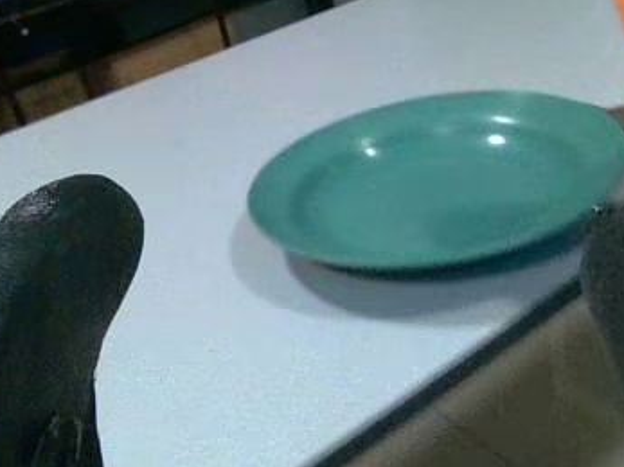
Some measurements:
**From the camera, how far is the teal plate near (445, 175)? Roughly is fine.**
Approx. 0.46 metres.

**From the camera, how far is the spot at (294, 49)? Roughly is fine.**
Approx. 0.84 metres.

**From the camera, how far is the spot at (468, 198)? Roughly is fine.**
Approx. 0.43 metres.

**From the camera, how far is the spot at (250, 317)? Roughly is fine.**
Approx. 0.39 metres.

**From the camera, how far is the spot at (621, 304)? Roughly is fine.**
Approx. 0.09 metres.

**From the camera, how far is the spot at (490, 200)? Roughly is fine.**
Approx. 0.42 metres.

